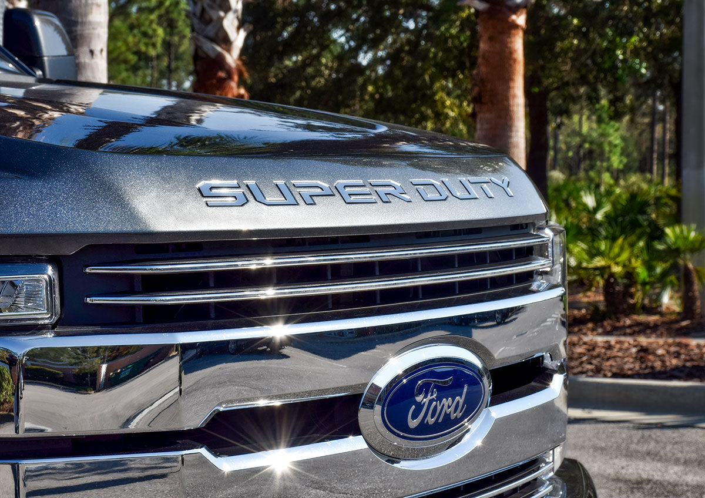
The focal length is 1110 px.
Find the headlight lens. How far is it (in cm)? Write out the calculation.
Pixel: (556, 258)
Endpoints: (551, 286), (557, 223)
Size in pixels = √((557 − 551)² + (286 − 223)²) = 63 px
True size ≈ 12.0 cm
Distance from the camera = focal length × true size / size in pixels = 1110 × 12.0 / 63 = 211.4 cm
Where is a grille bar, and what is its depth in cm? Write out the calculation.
Pixel: (325, 288)
Endpoints: (89, 302), (550, 263)
Size in pixels = √((550 − 89)² + (302 − 263)²) = 463 px
True size ≈ 70.2 cm
Distance from the camera = focal length × true size / size in pixels = 1110 × 70.2 / 463 = 168.3 cm
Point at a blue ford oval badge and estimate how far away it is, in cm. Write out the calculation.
Pixel: (423, 401)
Endpoints: (366, 441), (482, 362)
Size in pixels = √((482 − 366)² + (441 − 362)²) = 140 px
True size ≈ 22.1 cm
Distance from the camera = focal length × true size / size in pixels = 1110 × 22.1 / 140 = 175.2 cm
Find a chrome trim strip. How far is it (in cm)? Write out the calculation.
Pixel: (312, 258)
Endpoints: (87, 272), (549, 241)
Size in pixels = √((549 − 87)² + (272 − 241)²) = 463 px
True size ≈ 69.5 cm
Distance from the camera = focal length × true size / size in pixels = 1110 × 69.5 / 463 = 166.6 cm
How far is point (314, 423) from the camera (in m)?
1.704
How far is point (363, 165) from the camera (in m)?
1.825
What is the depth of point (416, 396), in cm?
173.7
